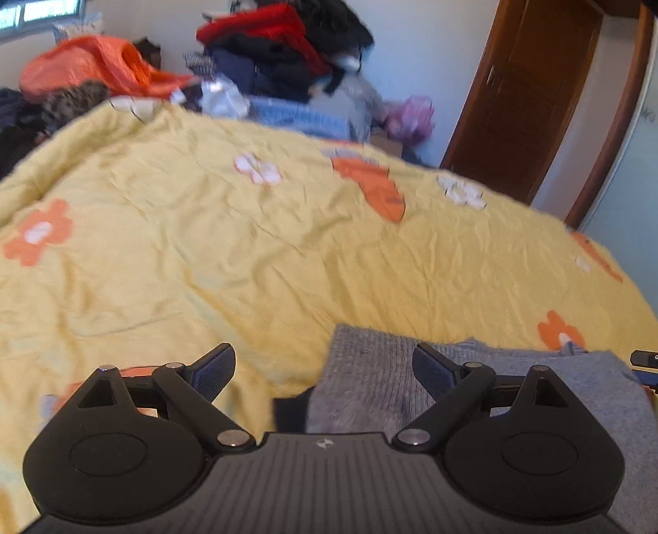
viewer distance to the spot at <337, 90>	1426 mm.
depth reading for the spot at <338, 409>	164 mm.
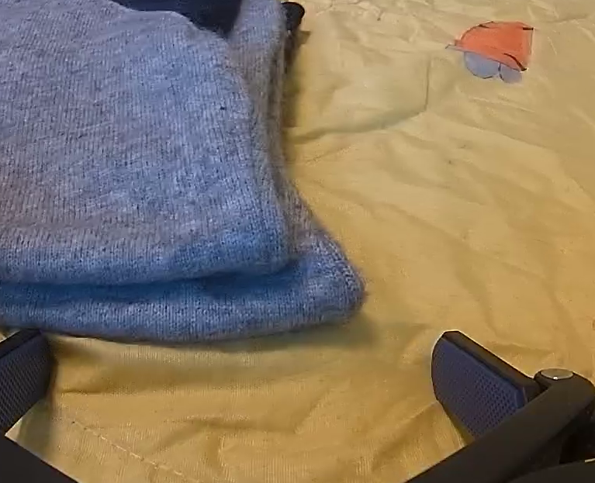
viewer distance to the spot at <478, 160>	220 mm.
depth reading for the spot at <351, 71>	266 mm.
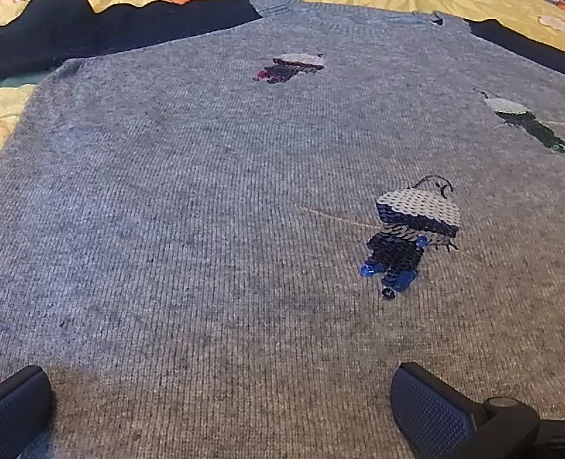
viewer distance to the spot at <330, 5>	461 mm.
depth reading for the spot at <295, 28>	399 mm.
